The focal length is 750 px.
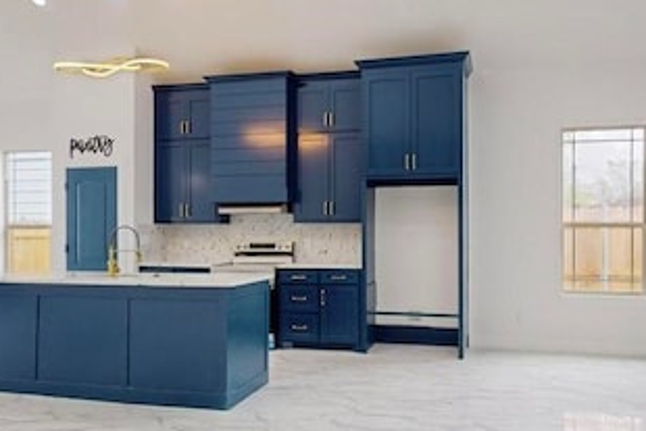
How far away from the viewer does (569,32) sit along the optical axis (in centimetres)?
694

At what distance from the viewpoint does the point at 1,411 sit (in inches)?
188

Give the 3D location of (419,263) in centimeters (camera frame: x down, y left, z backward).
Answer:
(49, -97, -775)

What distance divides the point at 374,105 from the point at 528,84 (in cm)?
158

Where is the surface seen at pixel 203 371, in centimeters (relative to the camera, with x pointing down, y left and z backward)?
(103, 80, -490)

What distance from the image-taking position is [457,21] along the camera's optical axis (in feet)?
22.6

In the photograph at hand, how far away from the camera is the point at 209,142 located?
7946 mm

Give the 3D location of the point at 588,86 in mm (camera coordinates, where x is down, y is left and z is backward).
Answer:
(-1230, -2520, -7399)

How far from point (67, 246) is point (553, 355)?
515 centimetres

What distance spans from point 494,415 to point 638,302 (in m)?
3.05

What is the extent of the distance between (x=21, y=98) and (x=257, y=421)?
6090 mm

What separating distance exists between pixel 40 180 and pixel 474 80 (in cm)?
534

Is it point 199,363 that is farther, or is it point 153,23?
point 153,23

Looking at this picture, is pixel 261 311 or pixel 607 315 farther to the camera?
pixel 607 315

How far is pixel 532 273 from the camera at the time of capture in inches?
294

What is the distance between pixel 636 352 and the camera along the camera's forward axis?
7.22m

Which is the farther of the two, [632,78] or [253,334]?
[632,78]

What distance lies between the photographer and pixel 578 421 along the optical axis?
4.77 m

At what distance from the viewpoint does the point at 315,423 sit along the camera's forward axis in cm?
461

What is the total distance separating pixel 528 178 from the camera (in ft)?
24.6

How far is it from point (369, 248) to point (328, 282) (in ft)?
1.73
